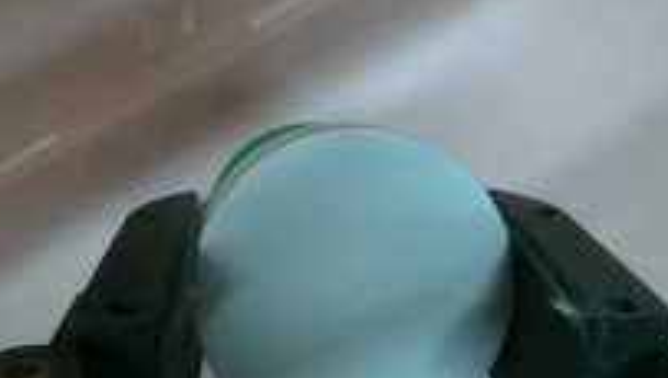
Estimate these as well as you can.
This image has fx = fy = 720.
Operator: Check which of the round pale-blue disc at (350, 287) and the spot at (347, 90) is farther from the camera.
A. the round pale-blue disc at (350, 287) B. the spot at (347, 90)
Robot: B
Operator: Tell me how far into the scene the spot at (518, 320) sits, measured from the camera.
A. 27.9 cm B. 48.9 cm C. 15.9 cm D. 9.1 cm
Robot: D
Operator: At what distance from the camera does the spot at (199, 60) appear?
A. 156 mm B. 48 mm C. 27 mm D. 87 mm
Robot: A
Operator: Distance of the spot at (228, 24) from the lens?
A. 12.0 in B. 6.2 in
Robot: B
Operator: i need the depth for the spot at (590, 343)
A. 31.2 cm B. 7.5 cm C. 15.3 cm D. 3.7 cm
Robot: B
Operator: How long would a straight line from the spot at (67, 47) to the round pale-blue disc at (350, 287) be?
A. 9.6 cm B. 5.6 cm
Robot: A
